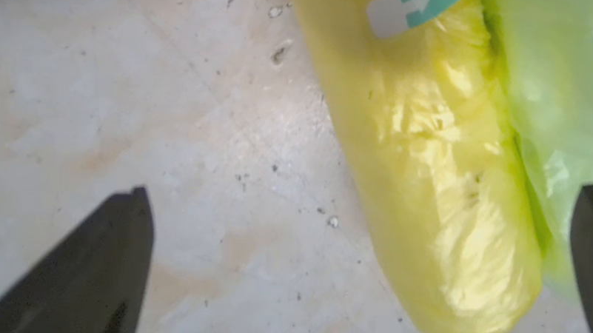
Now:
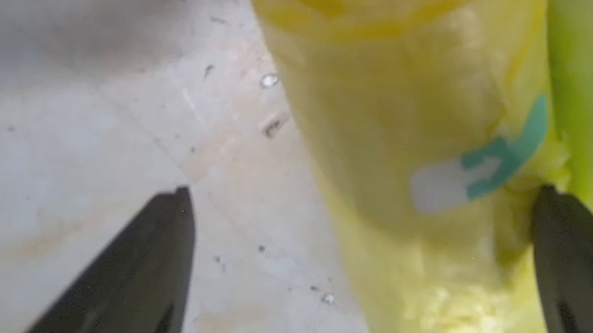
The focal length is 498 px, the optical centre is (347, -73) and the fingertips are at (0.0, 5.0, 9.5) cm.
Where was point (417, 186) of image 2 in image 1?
[372, 15]
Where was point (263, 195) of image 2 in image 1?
[274, 116]
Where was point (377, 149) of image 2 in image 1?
out of view
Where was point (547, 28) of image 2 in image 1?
out of view
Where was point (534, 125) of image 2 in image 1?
out of view
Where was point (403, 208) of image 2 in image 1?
[364, 36]
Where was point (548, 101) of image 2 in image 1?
out of view
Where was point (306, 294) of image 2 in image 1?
[314, 217]
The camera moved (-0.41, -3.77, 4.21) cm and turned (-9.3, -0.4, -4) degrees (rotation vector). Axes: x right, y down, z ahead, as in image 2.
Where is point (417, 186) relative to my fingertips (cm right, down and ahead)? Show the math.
Match in image 1: (372, 15)
Lens distortion: small
Without the rotation = (372, 15) rotated by (9.3, 0.4, 4) degrees = (372, -65)
Disparity in y = -65 - 186 = -251 px
Pixels from centre = -65 - (-73) = 8 px
Depth = (focal length * move down - pixels from centre * move ahead) / disparity = (498 * (-3.77) - 8 * 4.21) / (-251) = (-1877.46 - 33.68) / (-251) = -1911.14 / (-251) = 7.6 cm
Right of the camera: about 1.1 cm
Down from the camera: about 3.7 cm
From the fingertips = (right, down, depth) - fingertips = (1.1, 3.7, 7.6) - (0.0, 5.0, 9.5) = (1.1, -1.3, -1.9) cm
Would the fingertips close on that exact spot? no
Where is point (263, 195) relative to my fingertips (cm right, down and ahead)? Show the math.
Match in image 1: (274, 116)
Lens distortion: small
Without the rotation = (274, 116) rotated by (9.3, 0.4, 4) degrees = (271, 23)
Disparity in y = 23 - 195 = -172 px
Pixels from centre = 23 - (-73) = 96 px
Depth = (focal length * move down - pixels from centre * move ahead) / disparity = (498 * (-3.77) - 96 * 4.21) / (-172) = (-1877.46 - 404.16) / (-172) = -2281.62 / (-172) = 13.3 cm
Right of the camera: about -2.2 cm
Down from the camera: about 6.7 cm
From the fingertips = (right, down, depth) - fingertips = (-2.2, 6.7, 13.3) - (0.0, 5.0, 9.5) = (-2.2, 1.7, 3.8) cm
Would the fingertips close on that exact spot? no
